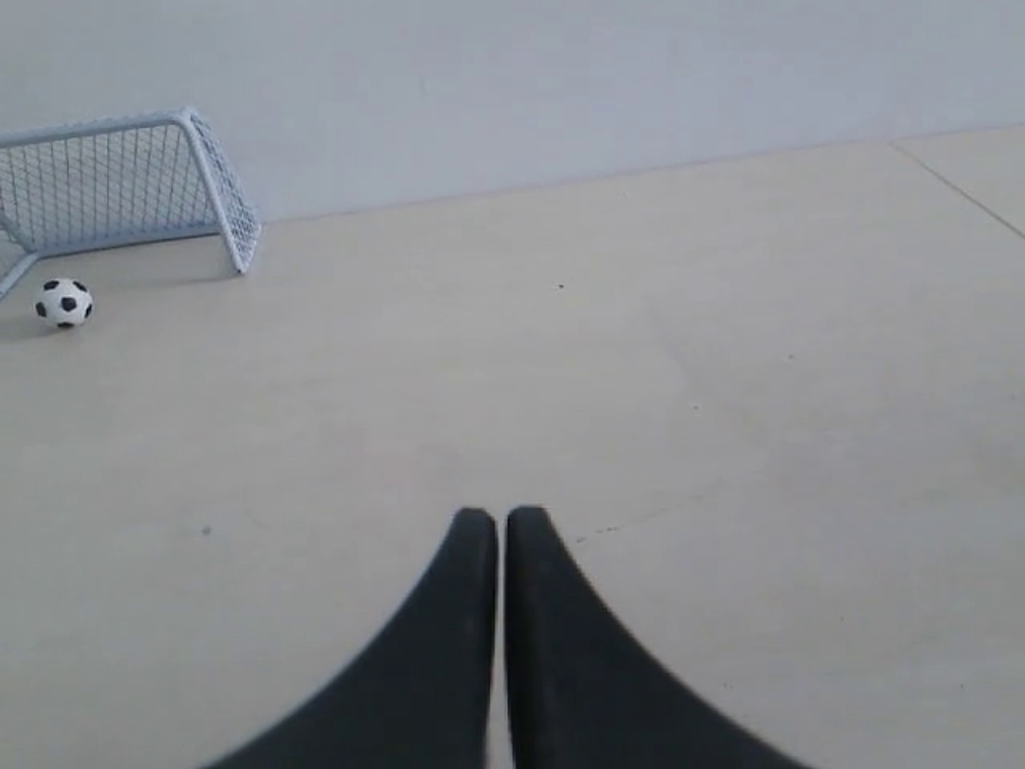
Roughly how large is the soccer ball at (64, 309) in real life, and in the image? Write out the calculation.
True span ≈ 3.4 cm
Endpoints: (64, 279), (64, 327)
Span in pixels = 327 - 279 = 48 px
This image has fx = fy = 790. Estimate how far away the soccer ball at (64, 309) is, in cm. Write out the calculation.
Depth = focal length · true span / span in pixels = 790 · 3.4 / 48 = 56.0 cm
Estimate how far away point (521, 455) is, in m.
0.400
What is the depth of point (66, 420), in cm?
46.8
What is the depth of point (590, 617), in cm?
8.4
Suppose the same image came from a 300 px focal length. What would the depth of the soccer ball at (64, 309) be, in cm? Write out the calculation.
Depth = focal length · true span / span in pixels = 300 · 3.4 / 48 = 21.2 cm
